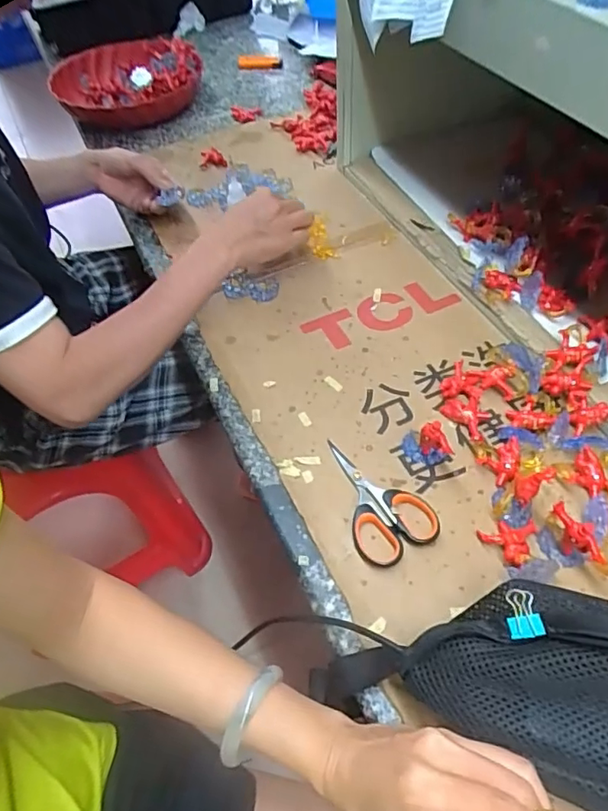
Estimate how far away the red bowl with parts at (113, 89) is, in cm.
99.4
